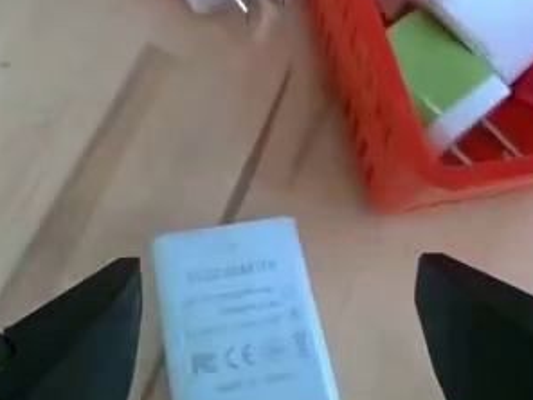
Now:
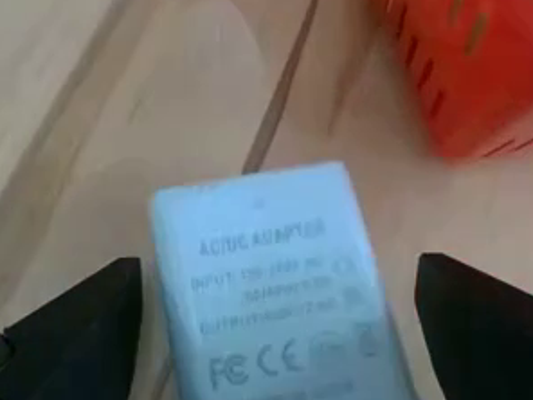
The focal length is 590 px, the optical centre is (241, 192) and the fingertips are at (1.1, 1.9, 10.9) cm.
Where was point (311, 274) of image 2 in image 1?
[264, 298]
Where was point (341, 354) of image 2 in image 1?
[283, 353]
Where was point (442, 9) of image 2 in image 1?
[370, 108]
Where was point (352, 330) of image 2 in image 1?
[291, 338]
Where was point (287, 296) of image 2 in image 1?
[247, 313]
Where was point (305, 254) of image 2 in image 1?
[261, 284]
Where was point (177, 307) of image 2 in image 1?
[169, 319]
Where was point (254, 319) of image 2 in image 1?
[224, 329]
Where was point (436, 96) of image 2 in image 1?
[369, 167]
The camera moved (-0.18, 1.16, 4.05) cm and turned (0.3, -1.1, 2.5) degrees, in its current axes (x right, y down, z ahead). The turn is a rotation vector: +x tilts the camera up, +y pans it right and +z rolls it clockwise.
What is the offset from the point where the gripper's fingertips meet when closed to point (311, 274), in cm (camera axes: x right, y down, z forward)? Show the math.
Same point in image 1: (264, 298)
Lens distortion: small
Without the rotation = (264, 298) rotated by (-0.3, 1.1, -2.5) degrees = (280, 300)
Disparity in x = 280 - 311 = -31 px
Pixels from centre = 280 - 241 = 39 px
Depth = (focal length * move right - pixels from centre * move ahead) / disparity = (590 * (-0.18) - 39 * 4.05) / (-31) = (-106.2 - 157.95) / (-31) = -264.15 / (-31) = 8.5 cm
Right of the camera = (x - centre x) * depth / focal length = (311 - 241) * 8.5 / 590 = 1.0 cm
Down from the camera = (y - centre y) * depth / focal length = (274 - 192) * 8.5 / 590 = 1.2 cm
Offset = (right, down, depth) - fingertips = (1.0, 1.2, 8.5) - (1.1, 1.9, 10.9) = (-0.1, -0.7, -2.4) cm
Between the fingers? maybe
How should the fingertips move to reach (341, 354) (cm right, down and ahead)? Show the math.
Same point in image 1: (283, 353)
Lens distortion: small
Without the rotation = (283, 353) rotated by (-0.3, 1.1, -2.5) degrees = (302, 354)
Disparity in x = 302 - 341 = -39 px
Pixels from centre = 302 - 241 = 61 px
Depth = (focal length * move right - pixels from centre * move ahead) / disparity = (590 * (-0.18) - 61 * 4.05) / (-39) = (-106.2 - 247.05) / (-39) = -353.25 / (-39) = 9.1 cm
Right of the camera = (x - centre x) * depth / focal length = (341 - 241) * 9.1 / 590 = 1.5 cm
Down from the camera = (y - centre y) * depth / focal length = (354 - 192) * 9.1 / 590 = 2.5 cm
Offset = (right, down, depth) - fingertips = (1.5, 2.5, 9.1) - (1.1, 1.9, 10.9) = (0.4, 0.6, -1.8) cm
Between the fingers? yes
